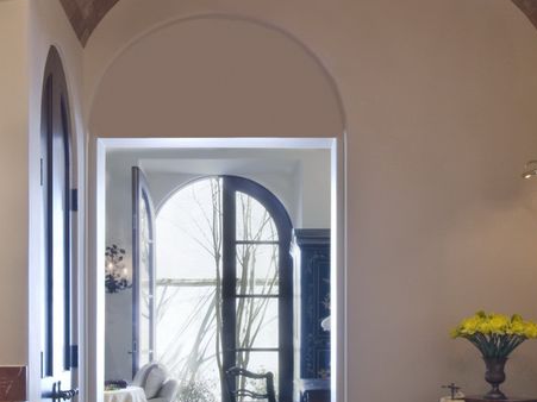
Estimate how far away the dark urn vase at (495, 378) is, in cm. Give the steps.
Opposite edges: (495, 357), (495, 397)
Physical span ≈ 19.3 cm
Span in pixels = 397 − 357 = 40 px
Focal length ≈ 1270 px
Distance = focal length × physical span / span in pixels = 1270 × 19.3 / 40 = 612.8 cm
